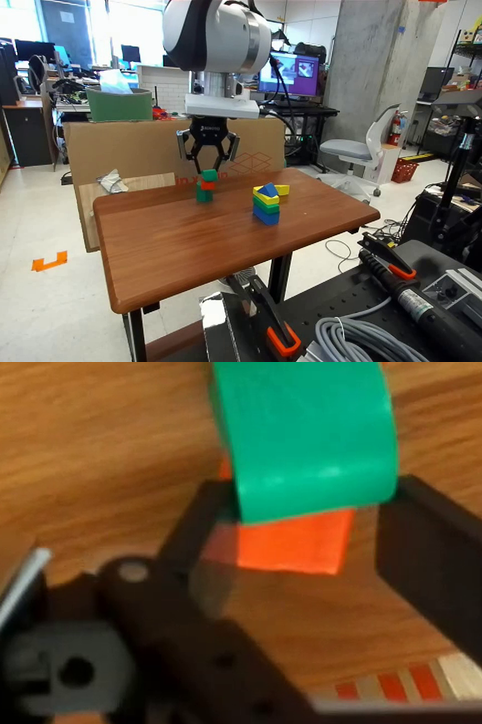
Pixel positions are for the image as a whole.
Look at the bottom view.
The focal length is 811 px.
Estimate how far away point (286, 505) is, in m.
0.153
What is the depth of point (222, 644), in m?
0.097
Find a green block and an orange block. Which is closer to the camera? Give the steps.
Green block: pixel (308, 422), depth ≈ 15.0 cm
Orange block: pixel (295, 545), depth ≈ 18.4 cm
Comparison: 15.0 < 18.4
Closer to the camera: green block
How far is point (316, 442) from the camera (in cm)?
14.9
